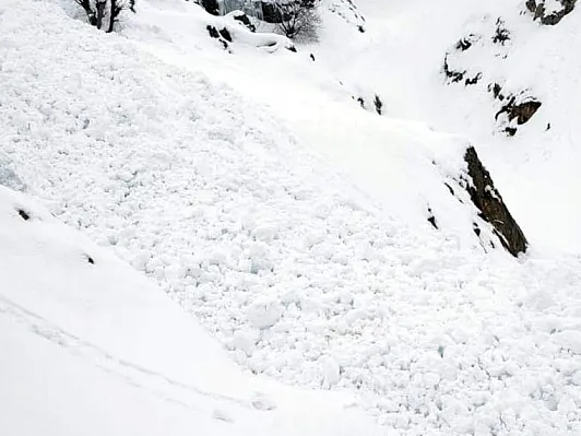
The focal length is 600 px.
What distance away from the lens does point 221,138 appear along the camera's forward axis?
14803 mm

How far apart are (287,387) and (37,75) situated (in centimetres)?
1159

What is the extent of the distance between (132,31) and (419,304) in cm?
1839

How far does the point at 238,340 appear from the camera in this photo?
9442 mm

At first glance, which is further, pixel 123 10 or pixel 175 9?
pixel 175 9

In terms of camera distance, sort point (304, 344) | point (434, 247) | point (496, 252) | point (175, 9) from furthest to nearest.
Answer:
point (175, 9) > point (496, 252) > point (434, 247) > point (304, 344)

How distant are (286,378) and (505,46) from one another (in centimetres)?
2988

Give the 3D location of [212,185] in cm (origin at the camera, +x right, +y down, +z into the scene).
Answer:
(-161, -71, 1283)

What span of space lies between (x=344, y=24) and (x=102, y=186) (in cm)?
3241

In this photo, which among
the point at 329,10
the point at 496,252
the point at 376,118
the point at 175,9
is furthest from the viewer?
the point at 329,10

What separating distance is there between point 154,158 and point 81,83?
4.12m

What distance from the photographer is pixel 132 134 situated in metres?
14.4

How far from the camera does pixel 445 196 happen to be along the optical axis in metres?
15.7

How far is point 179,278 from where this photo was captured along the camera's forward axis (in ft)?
34.3

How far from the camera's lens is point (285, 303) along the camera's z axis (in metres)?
10.1

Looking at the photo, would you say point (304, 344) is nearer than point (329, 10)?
Yes

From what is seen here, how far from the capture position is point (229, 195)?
495 inches

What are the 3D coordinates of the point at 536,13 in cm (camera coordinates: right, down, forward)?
(1425, -1179, 3256)

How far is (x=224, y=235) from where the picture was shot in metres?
11.4

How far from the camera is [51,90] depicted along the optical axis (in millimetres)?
15547

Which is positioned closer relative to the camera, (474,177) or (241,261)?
(241,261)

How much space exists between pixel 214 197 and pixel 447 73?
27298 mm

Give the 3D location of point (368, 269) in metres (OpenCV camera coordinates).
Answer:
(1.48, 0.95, 11.14)
